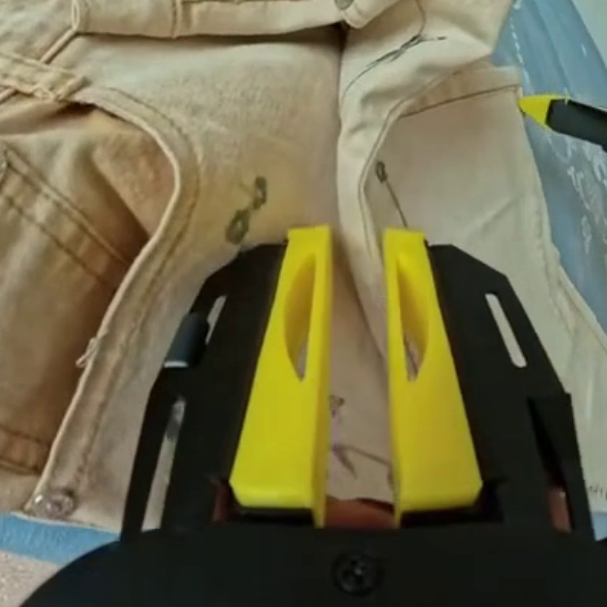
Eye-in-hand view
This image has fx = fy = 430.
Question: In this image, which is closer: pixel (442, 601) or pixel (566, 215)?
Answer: pixel (442, 601)

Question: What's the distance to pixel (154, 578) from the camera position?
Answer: about 0.052m

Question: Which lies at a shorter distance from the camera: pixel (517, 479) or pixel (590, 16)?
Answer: pixel (517, 479)

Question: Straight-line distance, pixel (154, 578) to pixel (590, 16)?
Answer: about 1.128m

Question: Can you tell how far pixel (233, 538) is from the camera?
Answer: about 0.057m

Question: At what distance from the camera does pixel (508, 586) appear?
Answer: about 0.047m

